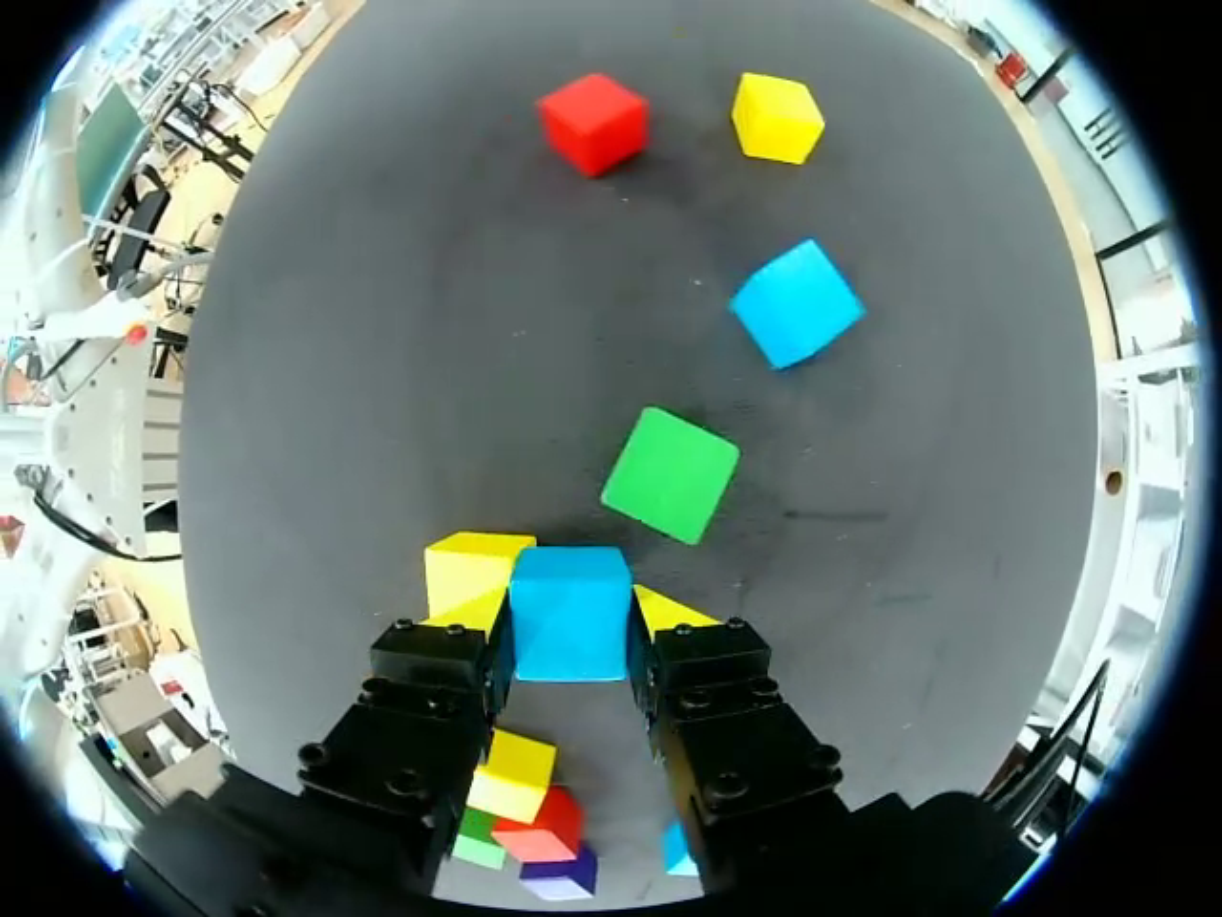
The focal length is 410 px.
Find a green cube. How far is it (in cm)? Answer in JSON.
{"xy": [673, 472], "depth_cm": 10.8}
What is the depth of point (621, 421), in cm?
13.8
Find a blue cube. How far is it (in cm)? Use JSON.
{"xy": [795, 304], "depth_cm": 10.5}
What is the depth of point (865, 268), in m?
0.129
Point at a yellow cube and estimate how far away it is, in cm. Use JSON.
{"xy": [510, 784], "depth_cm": 11.1}
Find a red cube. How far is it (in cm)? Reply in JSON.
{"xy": [596, 123], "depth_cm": 11.1}
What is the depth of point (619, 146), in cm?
12.7
